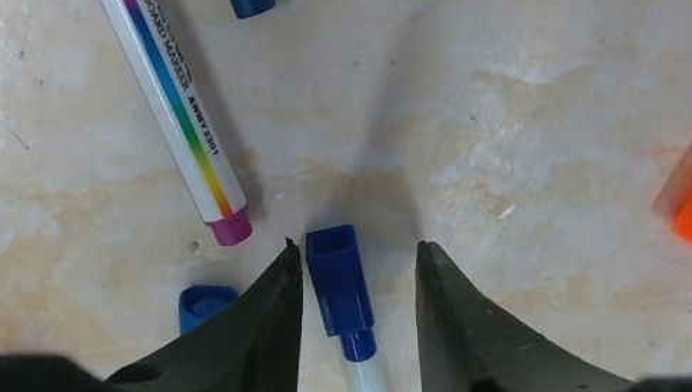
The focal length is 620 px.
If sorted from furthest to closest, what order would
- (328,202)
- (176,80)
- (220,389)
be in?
(328,202) > (176,80) > (220,389)

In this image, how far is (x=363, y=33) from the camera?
13.5 centimetres

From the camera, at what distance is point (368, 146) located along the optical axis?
5.73 inches

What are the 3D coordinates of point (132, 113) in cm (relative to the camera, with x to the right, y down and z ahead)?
(-4.8, -1.9, 13.9)

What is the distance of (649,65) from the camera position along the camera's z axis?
0.142 m

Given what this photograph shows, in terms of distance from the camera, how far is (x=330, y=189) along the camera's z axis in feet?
0.489

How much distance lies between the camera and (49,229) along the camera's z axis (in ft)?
0.488

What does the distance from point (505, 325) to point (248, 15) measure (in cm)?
7.8

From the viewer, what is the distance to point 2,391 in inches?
1.39

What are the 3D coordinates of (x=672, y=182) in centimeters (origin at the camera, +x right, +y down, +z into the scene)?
(8.3, -0.3, 15.4)

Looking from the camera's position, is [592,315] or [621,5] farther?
[592,315]

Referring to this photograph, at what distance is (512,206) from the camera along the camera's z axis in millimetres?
154

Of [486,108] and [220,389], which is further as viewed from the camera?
[486,108]

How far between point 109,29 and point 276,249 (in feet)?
0.208

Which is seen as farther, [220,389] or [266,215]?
[266,215]

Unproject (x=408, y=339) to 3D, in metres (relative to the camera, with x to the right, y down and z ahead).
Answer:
(0.017, 0.039, 0.167)

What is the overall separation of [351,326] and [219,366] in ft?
0.231

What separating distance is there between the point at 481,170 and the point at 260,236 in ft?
0.184

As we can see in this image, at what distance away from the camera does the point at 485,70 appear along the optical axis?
140 mm

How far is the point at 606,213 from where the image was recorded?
0.156 metres

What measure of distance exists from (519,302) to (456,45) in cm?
7.2

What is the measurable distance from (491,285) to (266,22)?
0.287ft

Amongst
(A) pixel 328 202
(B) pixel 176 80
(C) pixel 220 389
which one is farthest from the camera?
(A) pixel 328 202
